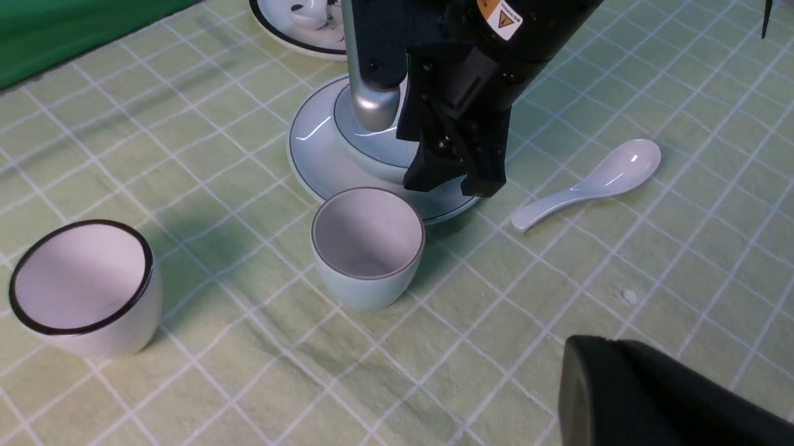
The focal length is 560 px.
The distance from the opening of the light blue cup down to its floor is 6.9 centimeters.
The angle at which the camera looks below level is 55°.
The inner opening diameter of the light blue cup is 6.6 centimeters.
